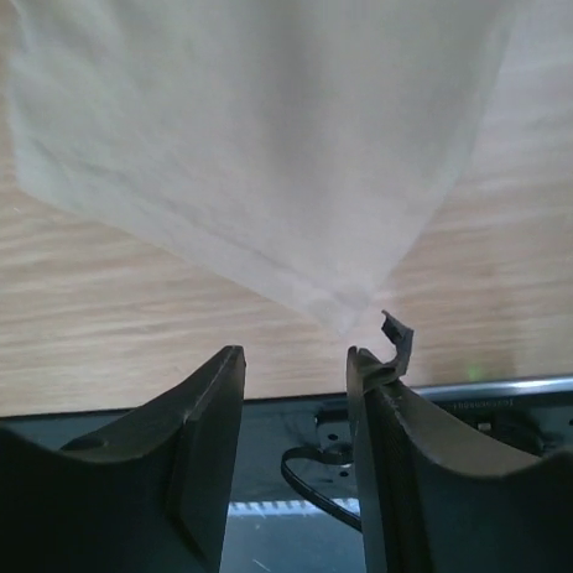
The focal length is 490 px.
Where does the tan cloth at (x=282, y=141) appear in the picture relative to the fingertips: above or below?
Above

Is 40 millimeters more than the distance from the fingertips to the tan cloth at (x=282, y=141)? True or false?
False

